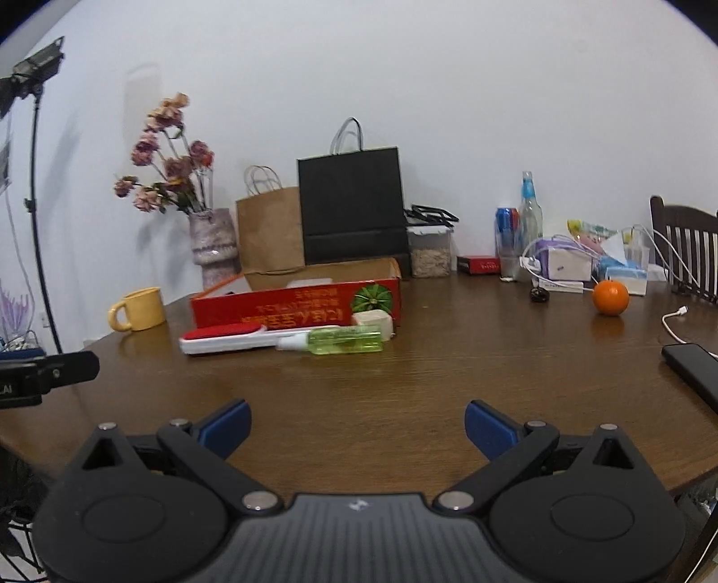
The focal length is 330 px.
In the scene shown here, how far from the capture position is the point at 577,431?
0.211 m

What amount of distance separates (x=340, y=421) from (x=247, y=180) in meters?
0.838

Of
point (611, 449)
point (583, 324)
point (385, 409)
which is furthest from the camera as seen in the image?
point (583, 324)

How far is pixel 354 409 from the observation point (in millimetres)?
290

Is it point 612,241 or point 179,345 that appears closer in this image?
point 179,345

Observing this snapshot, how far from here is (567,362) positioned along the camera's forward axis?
318 mm

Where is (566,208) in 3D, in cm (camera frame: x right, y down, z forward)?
(58.7, -32.9, 78.1)

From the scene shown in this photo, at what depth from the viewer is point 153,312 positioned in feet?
2.061

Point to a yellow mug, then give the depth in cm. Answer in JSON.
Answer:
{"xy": [139, 310], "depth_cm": 60.5}

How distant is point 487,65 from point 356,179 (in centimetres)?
53.3

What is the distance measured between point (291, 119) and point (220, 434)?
943mm

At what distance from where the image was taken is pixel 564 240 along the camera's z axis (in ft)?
2.074

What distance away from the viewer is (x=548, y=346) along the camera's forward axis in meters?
0.361

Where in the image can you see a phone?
(693, 368)

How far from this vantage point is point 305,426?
10.64 inches

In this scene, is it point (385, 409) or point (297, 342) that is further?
point (297, 342)

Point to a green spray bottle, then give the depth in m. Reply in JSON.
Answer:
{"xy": [341, 341], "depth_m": 0.400}

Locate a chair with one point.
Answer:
(687,242)

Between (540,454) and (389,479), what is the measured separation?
5.96 inches

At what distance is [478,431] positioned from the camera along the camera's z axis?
0.389ft

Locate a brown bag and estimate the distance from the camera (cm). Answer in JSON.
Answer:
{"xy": [269, 238], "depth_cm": 85.4}

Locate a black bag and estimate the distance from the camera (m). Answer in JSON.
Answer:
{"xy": [352, 206], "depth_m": 0.762}

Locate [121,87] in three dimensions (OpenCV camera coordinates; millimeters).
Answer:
(-923, -912, 784)
